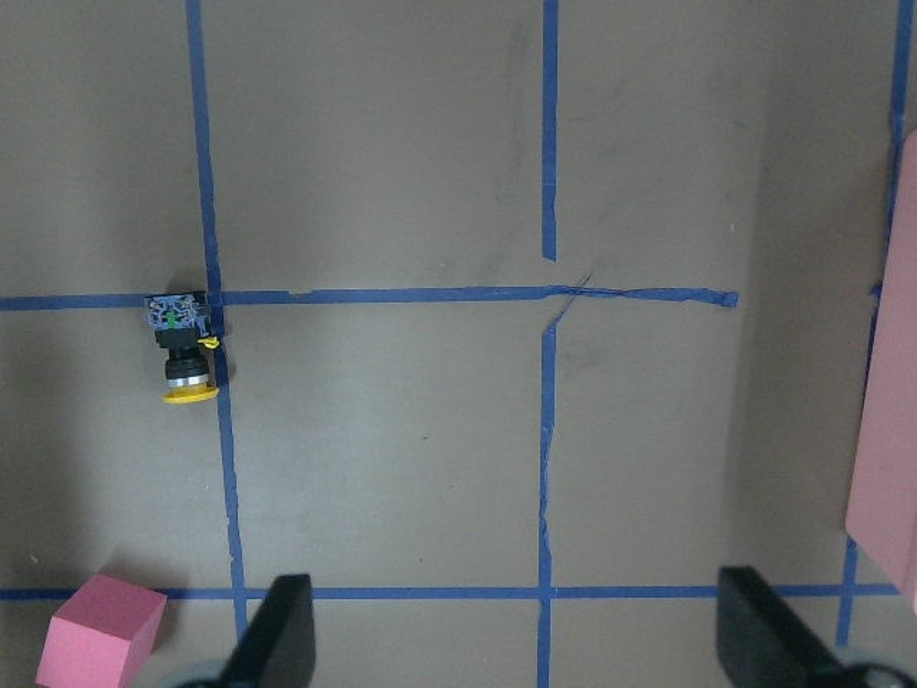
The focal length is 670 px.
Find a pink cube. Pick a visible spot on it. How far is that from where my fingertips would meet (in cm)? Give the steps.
Where the fingertips would meet: at (511, 586), depth ≈ 16.0 cm
Pink cube: at (103, 629), depth ≈ 46.9 cm
Forward = object depth − fingertip depth = 46.9 − 16.0 = 30.9 cm
Right of the fingertips ≈ -26.5 cm
Down from the fingertips ≈ 14.3 cm
Total distance = √(forward² + right² + down²) = √(30.9² + (-26.5)² + 14.3²) = 43.1 cm
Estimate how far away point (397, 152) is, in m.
0.459
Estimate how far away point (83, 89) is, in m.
0.456
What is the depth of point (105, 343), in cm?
49.0
